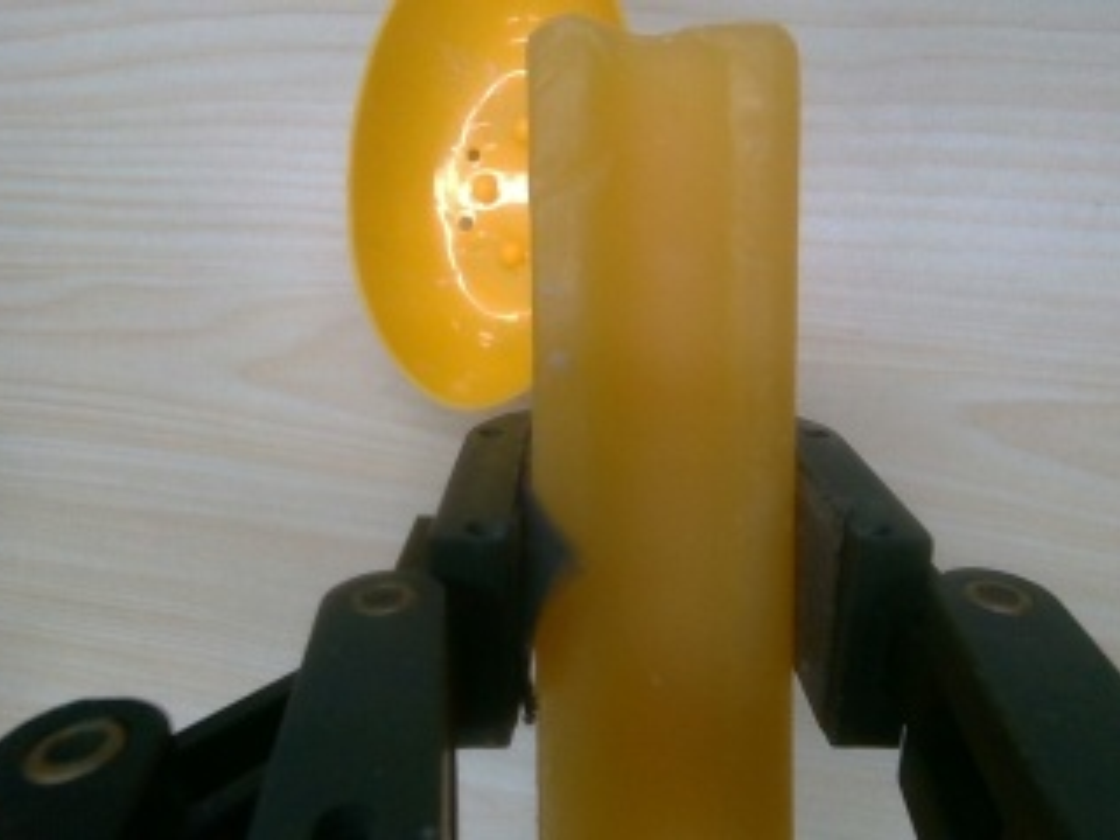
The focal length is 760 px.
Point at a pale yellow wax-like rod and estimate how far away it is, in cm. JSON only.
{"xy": [663, 113], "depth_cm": 7.6}
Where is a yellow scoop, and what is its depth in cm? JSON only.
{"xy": [439, 225], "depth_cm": 21.3}
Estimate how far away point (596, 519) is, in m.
0.08
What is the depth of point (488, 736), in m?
0.08
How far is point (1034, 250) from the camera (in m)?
0.22
